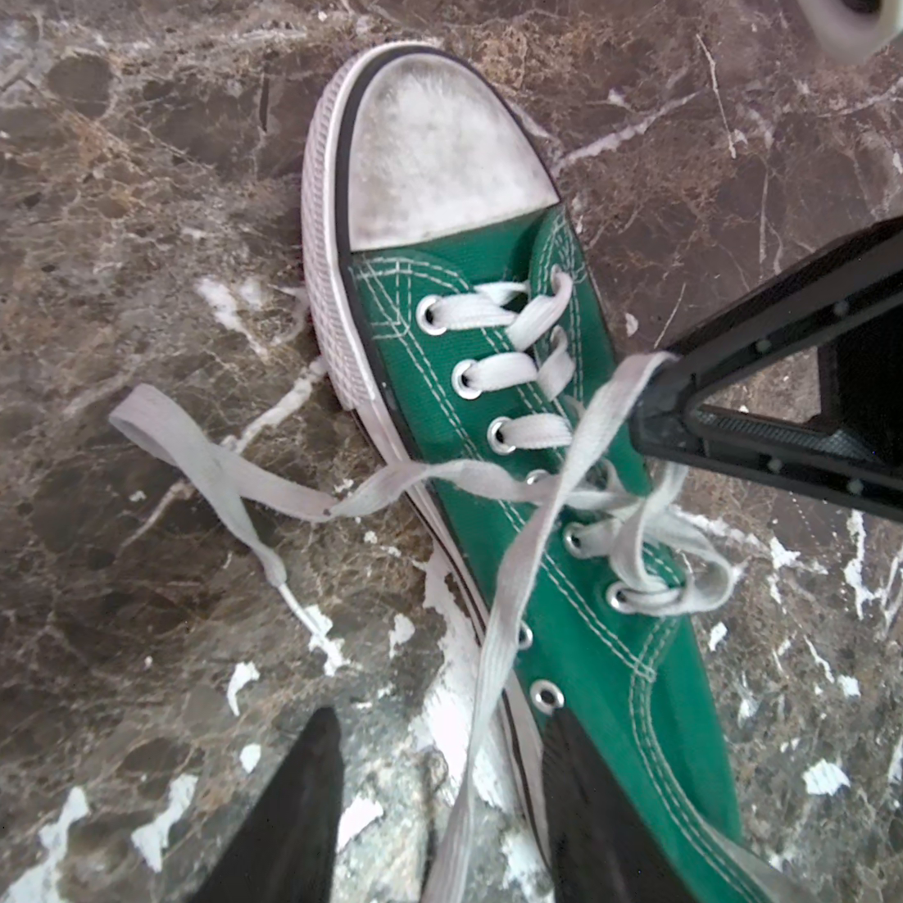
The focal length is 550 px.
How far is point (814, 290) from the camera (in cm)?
11.5
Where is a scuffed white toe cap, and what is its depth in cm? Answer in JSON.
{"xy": [446, 170], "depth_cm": 14.7}
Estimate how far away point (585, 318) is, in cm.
17.3
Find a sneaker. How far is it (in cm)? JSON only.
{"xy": [490, 392], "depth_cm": 14.9}
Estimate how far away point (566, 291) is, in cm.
15.4
